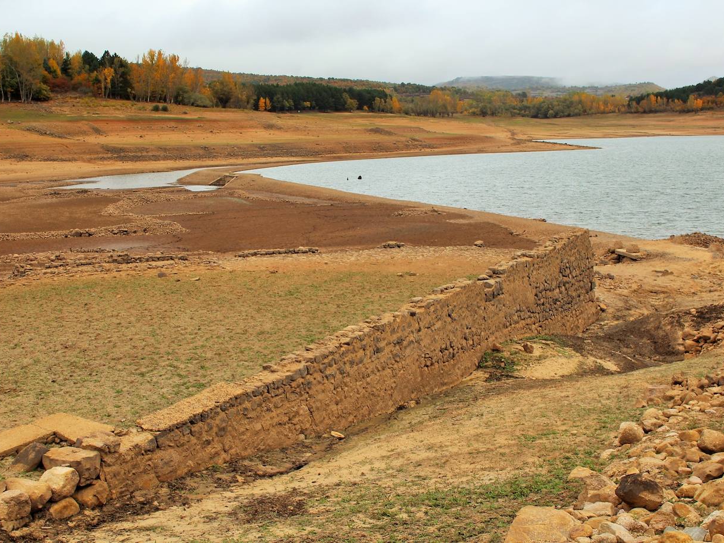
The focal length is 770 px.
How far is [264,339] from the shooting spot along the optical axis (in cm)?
1150

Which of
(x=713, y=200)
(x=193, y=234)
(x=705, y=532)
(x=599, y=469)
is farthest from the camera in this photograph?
(x=713, y=200)

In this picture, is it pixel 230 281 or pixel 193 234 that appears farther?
pixel 193 234

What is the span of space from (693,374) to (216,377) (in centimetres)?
586

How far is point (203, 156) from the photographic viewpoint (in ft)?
198

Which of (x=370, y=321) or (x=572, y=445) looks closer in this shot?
(x=572, y=445)

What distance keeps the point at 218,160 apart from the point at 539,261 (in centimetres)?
4883

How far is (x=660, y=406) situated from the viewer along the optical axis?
7855 mm

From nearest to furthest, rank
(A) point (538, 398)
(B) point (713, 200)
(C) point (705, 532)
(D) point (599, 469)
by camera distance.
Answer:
(C) point (705, 532)
(D) point (599, 469)
(A) point (538, 398)
(B) point (713, 200)

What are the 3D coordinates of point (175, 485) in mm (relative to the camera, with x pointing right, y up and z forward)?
(-1767, -2022, 7303)

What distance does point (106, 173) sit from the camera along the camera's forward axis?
4904 centimetres

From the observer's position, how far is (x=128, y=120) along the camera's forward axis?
69725 millimetres

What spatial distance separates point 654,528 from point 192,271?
13753 mm

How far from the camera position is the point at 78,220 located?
2760cm

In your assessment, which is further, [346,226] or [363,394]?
[346,226]

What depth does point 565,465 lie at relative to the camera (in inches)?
264

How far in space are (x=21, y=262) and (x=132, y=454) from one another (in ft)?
44.5

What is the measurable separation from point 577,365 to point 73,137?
5738 cm

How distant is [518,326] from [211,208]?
20.8 m

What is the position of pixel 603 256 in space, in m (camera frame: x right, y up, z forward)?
(7.12, 0.43, 22.77)

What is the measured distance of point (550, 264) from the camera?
1437cm

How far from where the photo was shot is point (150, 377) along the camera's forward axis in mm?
9723

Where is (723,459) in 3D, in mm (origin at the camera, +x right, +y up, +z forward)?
(2562, -1331, 5480)
